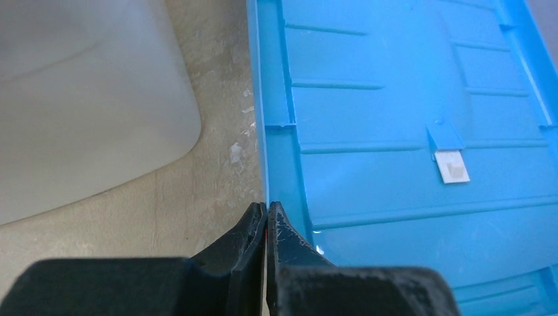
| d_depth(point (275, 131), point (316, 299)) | 14.2 cm. |
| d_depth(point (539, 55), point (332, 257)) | 7.7 cm. |
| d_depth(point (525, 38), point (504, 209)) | 5.6 cm. |
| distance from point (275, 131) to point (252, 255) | 10.3 cm. |
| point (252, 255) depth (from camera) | 8.0 cm. |
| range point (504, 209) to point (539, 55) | 14.5 cm. |
